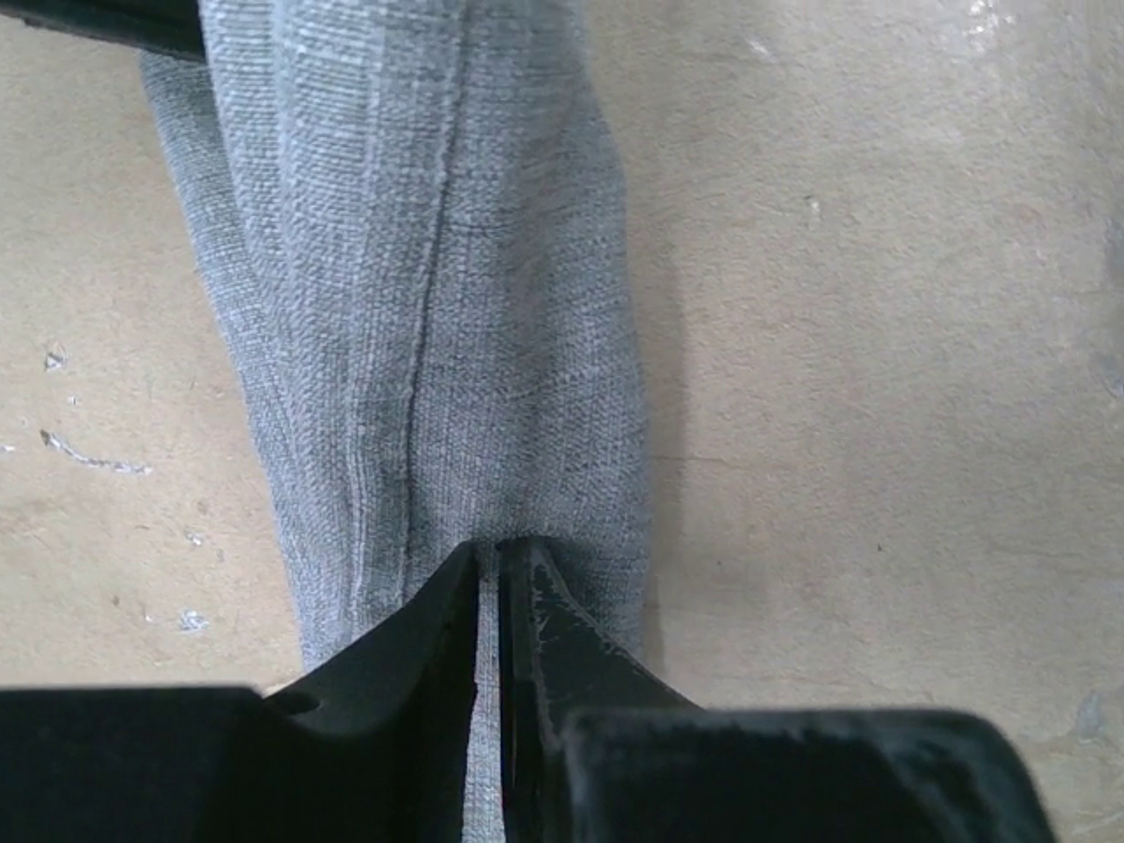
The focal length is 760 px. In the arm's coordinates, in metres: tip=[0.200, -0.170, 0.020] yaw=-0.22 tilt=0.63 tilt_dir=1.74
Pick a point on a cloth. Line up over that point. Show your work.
Cloth: at (387, 139)
Where the gripper would land: (519, 531)
Gap right in the picture ≈ -0.006 m
Gap up in the picture ≈ 0.073 m
Picture right, in the arm's axes = (cos(yaw), sin(yaw)) = (cos(-0.22), sin(-0.22)) = (0.976, -0.218)
Picture up, in the arm's axes = (-sin(yaw), cos(yaw)) = (0.218, 0.976)
Move = gap right * picture right + gap up * picture up = -0.006 * (0.976, -0.218) + 0.073 * (0.218, 0.976) = (0.010, 0.073) m
Target = tip + move = (0.200, -0.170) + (0.010, 0.073) = (0.210, -0.097) m
Length of the move = sqrt(0.010^2 + 0.073^2) = 0.074 m
Lined up before moving (within 0.02 m)? 0.074 >= 0.02, so no
